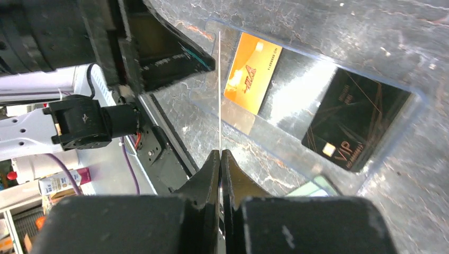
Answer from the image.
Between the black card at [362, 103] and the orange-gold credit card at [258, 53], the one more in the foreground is the black card.
